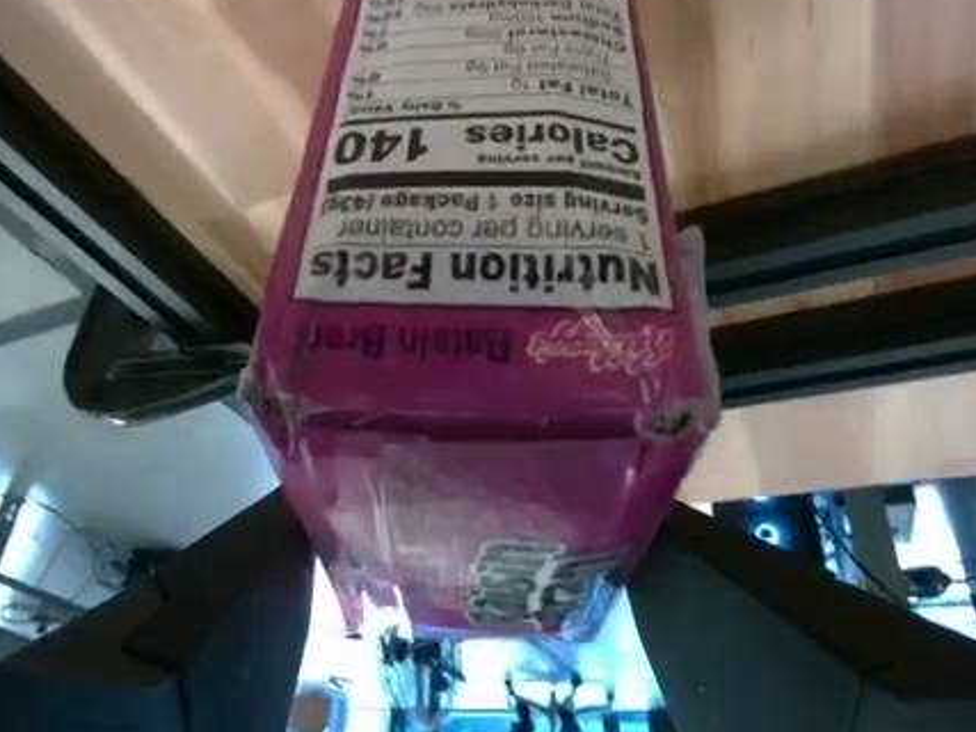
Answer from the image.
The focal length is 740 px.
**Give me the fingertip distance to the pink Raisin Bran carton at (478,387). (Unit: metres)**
0.049 m away.

